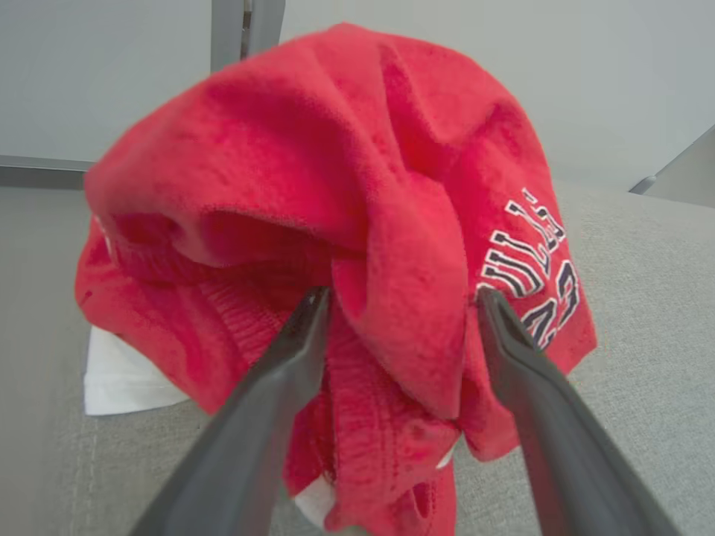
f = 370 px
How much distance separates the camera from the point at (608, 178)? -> 839 mm
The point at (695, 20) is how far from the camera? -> 519 mm
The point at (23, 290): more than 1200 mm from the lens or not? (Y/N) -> N
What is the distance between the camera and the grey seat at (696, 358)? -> 277 mm
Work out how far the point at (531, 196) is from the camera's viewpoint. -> 121 mm
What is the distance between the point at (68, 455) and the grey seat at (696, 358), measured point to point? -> 430 mm
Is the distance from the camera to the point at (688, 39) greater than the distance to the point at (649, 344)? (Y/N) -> Y
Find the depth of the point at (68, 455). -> 173 mm
